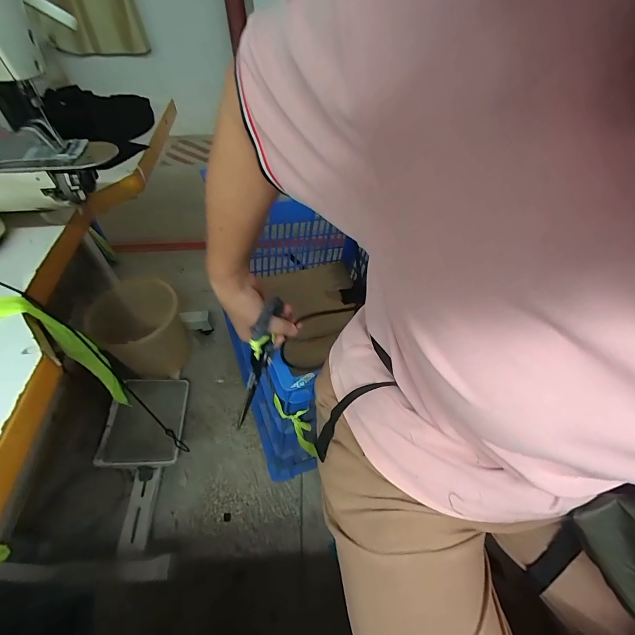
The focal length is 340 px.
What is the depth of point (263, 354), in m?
0.456
